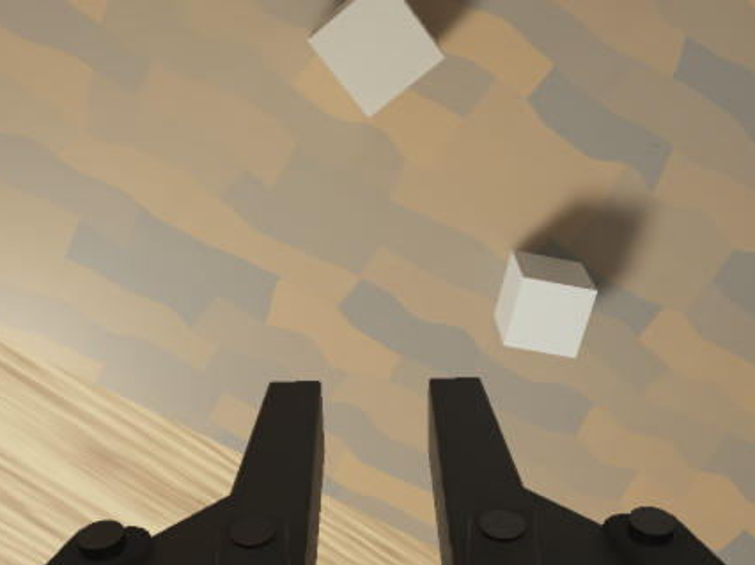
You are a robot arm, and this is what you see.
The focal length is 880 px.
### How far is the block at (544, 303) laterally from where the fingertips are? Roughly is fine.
7 cm right

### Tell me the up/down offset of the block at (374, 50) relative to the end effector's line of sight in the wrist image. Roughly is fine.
2 cm up

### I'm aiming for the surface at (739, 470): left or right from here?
right

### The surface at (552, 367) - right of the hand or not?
yes

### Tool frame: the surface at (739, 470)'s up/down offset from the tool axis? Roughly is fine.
19 cm down

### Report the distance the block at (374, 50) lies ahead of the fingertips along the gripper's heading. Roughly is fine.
22 cm

